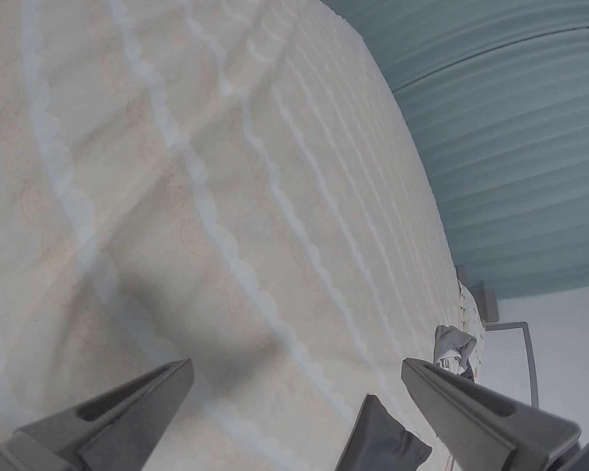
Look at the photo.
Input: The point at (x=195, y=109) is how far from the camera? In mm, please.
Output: 157 millimetres
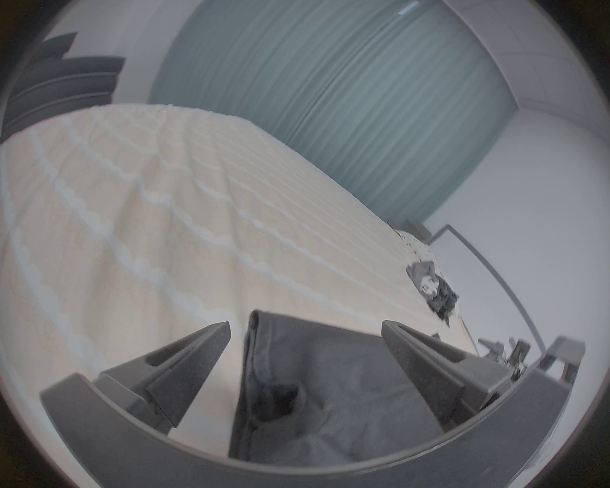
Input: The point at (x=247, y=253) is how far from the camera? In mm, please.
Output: 185 millimetres
